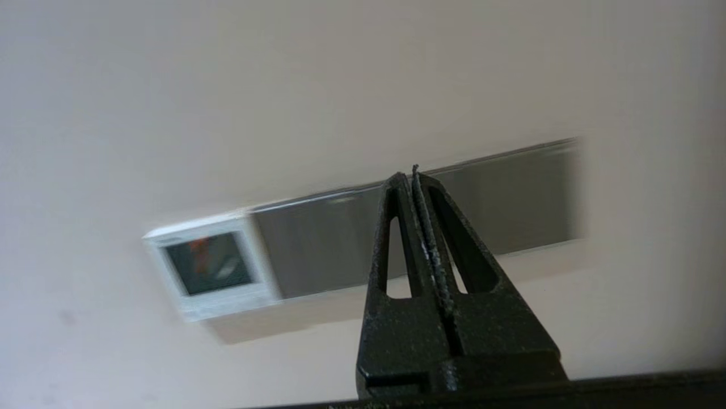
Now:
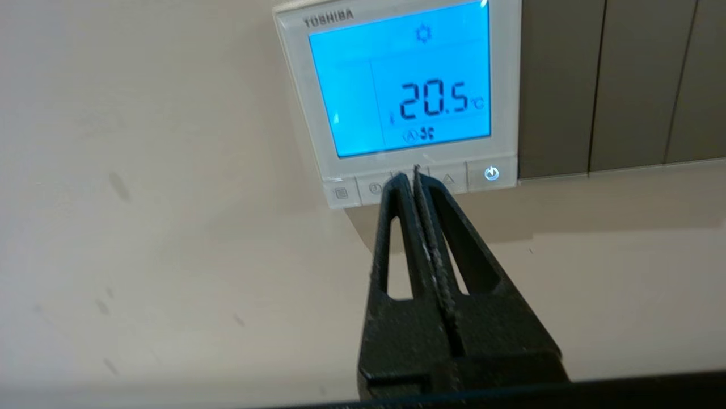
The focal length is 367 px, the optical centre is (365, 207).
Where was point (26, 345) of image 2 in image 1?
out of view
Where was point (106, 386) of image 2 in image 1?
out of view
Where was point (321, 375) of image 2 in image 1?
out of view
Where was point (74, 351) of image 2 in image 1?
out of view
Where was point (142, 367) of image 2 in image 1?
out of view
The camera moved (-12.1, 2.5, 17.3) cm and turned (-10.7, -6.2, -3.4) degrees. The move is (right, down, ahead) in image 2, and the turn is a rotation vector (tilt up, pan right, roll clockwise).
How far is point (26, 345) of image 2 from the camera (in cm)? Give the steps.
Match in image 1: out of view, so can't triangulate
Depth by eye ≈ 27.1 cm
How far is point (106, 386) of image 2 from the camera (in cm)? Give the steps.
Match in image 1: out of view, so can't triangulate
Depth by eye ≈ 29.1 cm
